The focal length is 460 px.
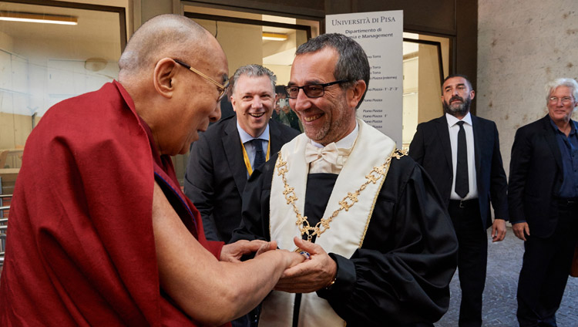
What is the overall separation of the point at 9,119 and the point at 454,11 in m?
7.09

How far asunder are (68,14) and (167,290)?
5.07 m

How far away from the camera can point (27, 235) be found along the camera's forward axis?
42.8 inches

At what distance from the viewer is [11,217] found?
1.14 metres

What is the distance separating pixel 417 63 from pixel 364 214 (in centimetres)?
690

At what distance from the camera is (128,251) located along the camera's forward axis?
1.05 meters

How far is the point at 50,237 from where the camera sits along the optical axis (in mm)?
1050

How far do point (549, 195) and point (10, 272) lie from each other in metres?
4.28

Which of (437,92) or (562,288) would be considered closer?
(562,288)

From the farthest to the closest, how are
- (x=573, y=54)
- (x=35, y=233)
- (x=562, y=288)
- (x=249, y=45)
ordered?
(x=573, y=54)
(x=249, y=45)
(x=562, y=288)
(x=35, y=233)

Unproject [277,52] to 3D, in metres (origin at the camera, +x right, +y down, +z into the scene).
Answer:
(-0.16, -1.54, 6.43)

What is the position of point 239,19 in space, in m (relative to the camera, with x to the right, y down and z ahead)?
(-0.66, -1.91, 6.15)

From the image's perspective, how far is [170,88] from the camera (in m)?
1.31

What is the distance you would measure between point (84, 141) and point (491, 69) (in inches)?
341

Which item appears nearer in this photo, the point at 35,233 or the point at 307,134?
the point at 35,233

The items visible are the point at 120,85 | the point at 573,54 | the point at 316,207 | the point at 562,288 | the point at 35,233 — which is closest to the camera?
the point at 35,233

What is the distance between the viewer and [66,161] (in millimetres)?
1050

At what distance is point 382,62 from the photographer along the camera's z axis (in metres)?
4.59

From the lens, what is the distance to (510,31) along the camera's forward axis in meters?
8.22

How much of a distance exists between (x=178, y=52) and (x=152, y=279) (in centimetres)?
63

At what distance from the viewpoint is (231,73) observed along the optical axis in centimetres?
612

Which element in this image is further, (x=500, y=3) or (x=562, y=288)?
(x=500, y=3)

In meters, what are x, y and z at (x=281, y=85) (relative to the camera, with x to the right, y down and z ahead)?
(-0.10, -1.04, 6.16)
